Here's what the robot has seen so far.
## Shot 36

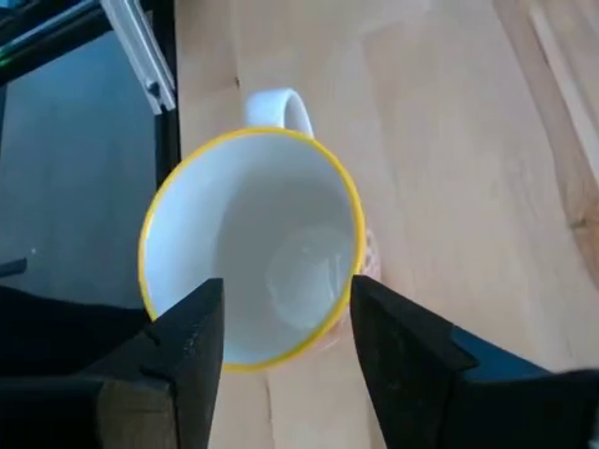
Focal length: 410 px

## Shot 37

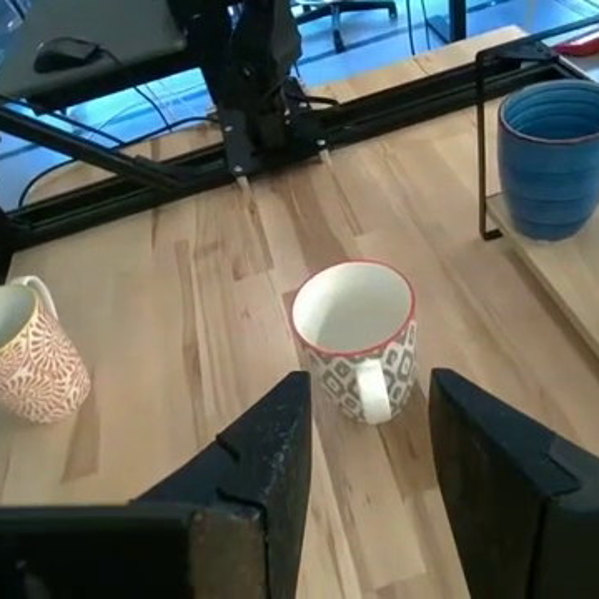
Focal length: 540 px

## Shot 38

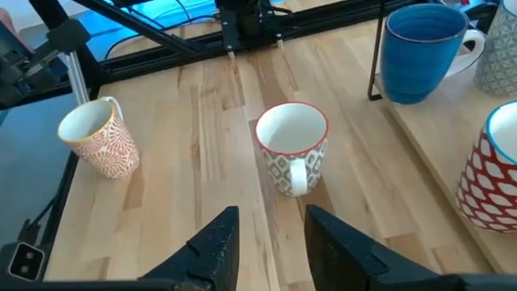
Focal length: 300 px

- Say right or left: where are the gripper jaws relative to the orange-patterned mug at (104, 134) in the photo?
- Right.
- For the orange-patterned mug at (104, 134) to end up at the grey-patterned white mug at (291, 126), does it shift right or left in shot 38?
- Right.
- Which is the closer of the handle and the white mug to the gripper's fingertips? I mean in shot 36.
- The white mug.
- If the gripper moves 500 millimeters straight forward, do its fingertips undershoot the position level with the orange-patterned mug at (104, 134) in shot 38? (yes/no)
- No.
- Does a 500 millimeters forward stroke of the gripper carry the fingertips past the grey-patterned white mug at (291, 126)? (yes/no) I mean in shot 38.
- Yes.
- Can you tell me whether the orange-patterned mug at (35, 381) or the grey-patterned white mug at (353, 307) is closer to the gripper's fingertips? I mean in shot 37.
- The grey-patterned white mug.
